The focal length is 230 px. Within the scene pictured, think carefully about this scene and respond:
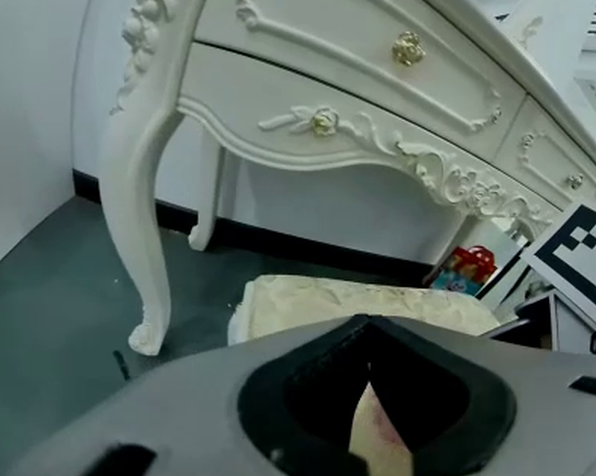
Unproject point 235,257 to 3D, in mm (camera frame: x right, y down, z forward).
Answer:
(-218, 70, 825)

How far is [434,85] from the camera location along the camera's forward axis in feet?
0.581

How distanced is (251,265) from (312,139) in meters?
0.659

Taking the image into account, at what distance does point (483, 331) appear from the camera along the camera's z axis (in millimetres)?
224

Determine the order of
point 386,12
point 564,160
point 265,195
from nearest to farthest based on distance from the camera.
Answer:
point 386,12, point 564,160, point 265,195

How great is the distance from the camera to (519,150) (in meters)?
0.214

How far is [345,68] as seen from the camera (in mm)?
170

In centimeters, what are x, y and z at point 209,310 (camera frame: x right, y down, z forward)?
(-25.4, 20.6, 66.1)

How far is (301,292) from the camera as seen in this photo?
0.226m

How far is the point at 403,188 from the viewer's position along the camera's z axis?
70.1 cm

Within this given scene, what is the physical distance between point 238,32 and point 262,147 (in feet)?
0.359

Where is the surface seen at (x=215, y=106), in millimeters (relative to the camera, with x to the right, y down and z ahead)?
(-87, -124, 205)

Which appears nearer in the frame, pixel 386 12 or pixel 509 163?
pixel 386 12

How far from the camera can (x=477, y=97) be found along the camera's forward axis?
18.1cm

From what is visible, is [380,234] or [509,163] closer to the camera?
[509,163]

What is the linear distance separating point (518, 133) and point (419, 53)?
0.213m

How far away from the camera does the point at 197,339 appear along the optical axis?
0.590 meters

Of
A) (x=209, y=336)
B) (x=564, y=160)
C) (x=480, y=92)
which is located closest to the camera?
(x=480, y=92)

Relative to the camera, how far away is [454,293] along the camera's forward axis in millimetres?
282

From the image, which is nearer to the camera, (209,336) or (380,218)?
(209,336)

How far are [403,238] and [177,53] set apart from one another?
0.858 m

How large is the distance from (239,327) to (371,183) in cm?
61.5

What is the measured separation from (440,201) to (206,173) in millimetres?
568
